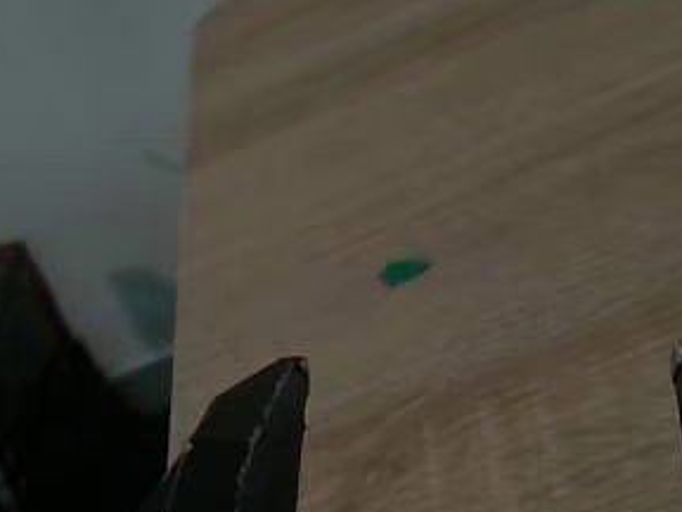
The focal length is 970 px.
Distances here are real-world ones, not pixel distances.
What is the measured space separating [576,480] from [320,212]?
0.133 m

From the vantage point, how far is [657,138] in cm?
25.1

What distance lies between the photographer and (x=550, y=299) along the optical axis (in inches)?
8.87

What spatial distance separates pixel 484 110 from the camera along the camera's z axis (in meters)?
0.299

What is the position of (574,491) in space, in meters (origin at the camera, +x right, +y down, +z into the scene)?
(0.046, 0.047, 0.188)

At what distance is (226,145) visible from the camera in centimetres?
35.8

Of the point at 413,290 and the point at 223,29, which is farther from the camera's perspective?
the point at 223,29

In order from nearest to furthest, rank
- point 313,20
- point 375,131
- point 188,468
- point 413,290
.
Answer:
point 188,468, point 413,290, point 375,131, point 313,20

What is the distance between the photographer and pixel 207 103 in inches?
15.52

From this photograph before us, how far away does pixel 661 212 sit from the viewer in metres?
0.230

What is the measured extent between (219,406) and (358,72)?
273 millimetres

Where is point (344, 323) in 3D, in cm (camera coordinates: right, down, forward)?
(0.1, 1.7, 25.1)

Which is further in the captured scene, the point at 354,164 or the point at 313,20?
the point at 313,20

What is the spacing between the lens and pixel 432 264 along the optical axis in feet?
0.831

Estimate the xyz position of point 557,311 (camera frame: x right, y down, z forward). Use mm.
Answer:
(51, 13, 222)

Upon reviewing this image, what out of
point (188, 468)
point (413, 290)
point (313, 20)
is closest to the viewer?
point (188, 468)

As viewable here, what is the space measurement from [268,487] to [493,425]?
128 millimetres

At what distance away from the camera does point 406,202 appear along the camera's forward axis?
27.9 centimetres

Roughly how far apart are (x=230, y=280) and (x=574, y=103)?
114 millimetres

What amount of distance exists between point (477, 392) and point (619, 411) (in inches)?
1.31

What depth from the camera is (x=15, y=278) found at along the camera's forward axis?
1.032 meters

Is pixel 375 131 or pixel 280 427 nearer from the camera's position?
pixel 280 427

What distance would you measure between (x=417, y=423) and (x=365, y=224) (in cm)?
8.0
